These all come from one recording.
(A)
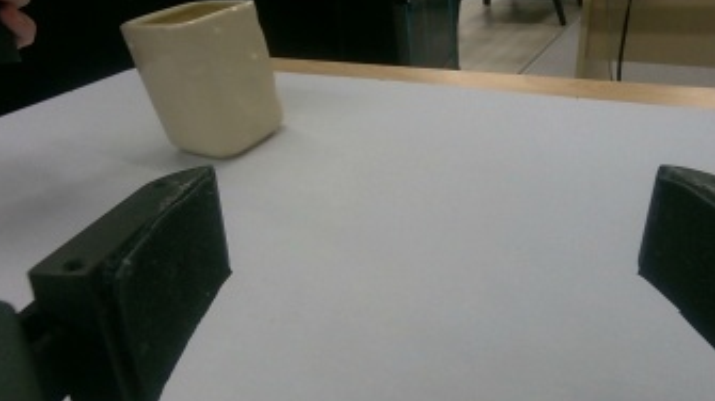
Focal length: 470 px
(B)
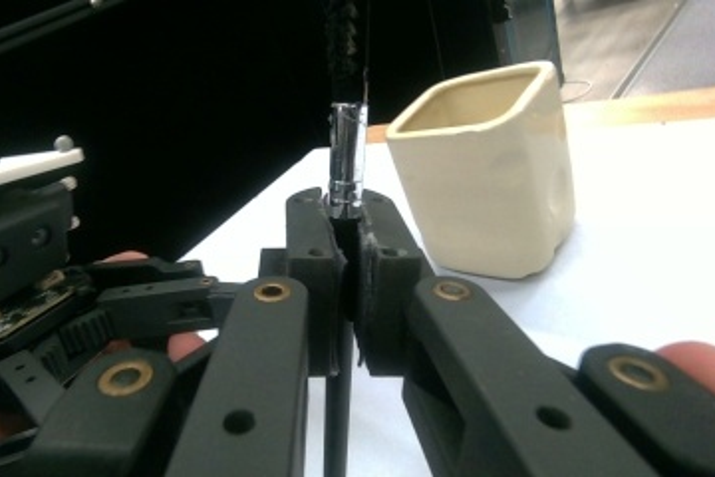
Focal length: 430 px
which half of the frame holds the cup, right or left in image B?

right

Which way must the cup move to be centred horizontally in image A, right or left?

right

